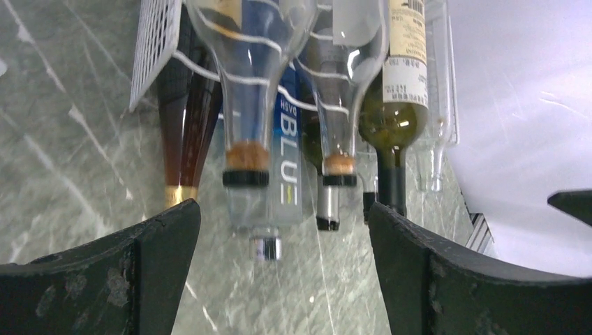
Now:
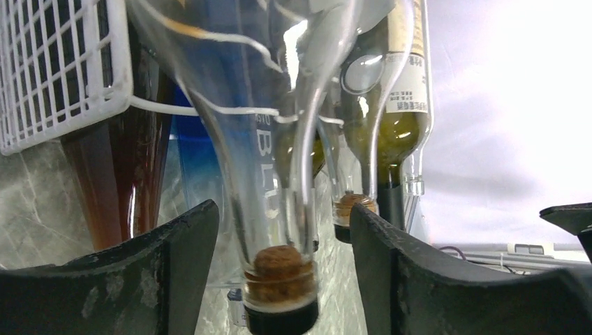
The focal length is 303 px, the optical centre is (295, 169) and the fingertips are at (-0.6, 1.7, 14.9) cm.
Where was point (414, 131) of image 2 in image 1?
[413, 121]
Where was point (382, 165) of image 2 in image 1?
[387, 149]
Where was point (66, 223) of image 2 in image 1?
[154, 160]
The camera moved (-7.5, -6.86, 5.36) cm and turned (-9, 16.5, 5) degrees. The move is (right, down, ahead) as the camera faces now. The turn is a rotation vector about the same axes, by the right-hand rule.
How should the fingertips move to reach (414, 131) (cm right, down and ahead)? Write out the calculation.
In image 1: (413, 121)
Lens distortion: small
Corrected for the turn = (413, 121) rotated by (9, -16.5, -5) degrees = (316, 69)
Disparity in x = 316 - 414 = -98 px
Pixels from centre = 316 - 295 = 21 px
Depth = (focal length * move right - pixels from centre * move ahead) / disparity = (303 * (-7.5) - 21 * 5.36) / (-98) = (-2272.5 - 112.56) / (-98) = -2385.06 / (-98) = 24.3 cm
Right of the camera = (x - centre x) * depth / focal length = (414 - 295) * 24.3 / 303 = 9.5 cm
Down from the camera = (y - centre y) * depth / focal length = (131 - 169) * 24.3 / 303 = -3.0 cm
From the fingertips = (right, down, depth) - fingertips = (9.5, -3.0, 24.3) - (-0.6, 1.7, 14.9) = (10.1, -4.7, 9.4) cm
Between the fingers? no
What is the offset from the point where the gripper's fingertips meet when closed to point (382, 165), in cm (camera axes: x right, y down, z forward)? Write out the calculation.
In image 1: (387, 149)
Lens distortion: small
Corrected for the turn = (387, 149) rotated by (9, -16.5, -5) degrees = (294, 98)
Disparity in x = 294 - 382 = -88 px
Pixels from centre = 294 - 295 = -1 px
Depth = (focal length * move right - pixels from centre * move ahead) / disparity = (303 * (-7.5) - (-1) * 5.36) / (-88) = (-2272.5 - (-5.36)) / (-88) = -2267.14 / (-88) = 25.8 cm
Right of the camera = (x - centre x) * depth / focal length = (382 - 295) * 25.8 / 303 = 7.4 cm
Down from the camera = (y - centre y) * depth / focal length = (165 - 169) * 25.8 / 303 = -0.3 cm
From the fingertips = (right, down, depth) - fingertips = (7.4, -0.3, 25.8) - (-0.6, 1.7, 14.9) = (8.0, -2.0, 10.9) cm
Between the fingers? no
